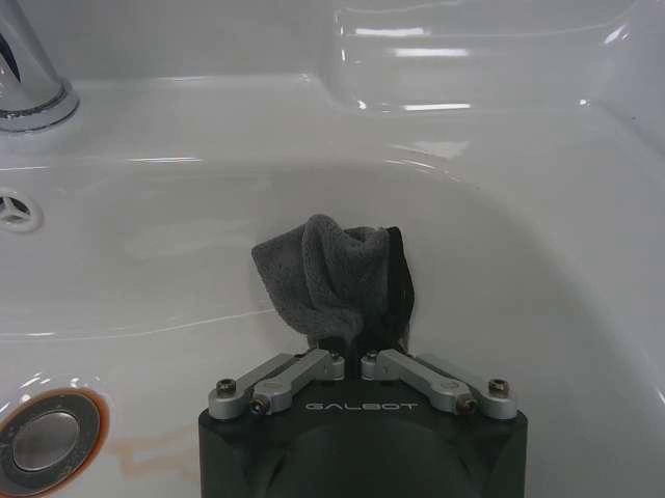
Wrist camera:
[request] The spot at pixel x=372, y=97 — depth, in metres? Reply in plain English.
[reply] Looking through the camera, the spot at pixel x=372, y=97 is about 0.246 metres away.
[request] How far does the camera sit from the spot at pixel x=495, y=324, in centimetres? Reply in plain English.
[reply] The distance from the camera to the spot at pixel x=495, y=324 is 17.1 centimetres.
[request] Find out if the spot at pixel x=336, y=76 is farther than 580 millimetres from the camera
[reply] no
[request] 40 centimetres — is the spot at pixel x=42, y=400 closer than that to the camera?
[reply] yes
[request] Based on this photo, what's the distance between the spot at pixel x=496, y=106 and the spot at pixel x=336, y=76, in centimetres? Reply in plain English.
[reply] Measured point to point, the spot at pixel x=496, y=106 and the spot at pixel x=336, y=76 are 10.0 centimetres apart.
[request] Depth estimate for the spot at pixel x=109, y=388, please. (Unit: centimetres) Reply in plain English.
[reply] Looking through the camera, the spot at pixel x=109, y=388 is about 24.7 centimetres away.
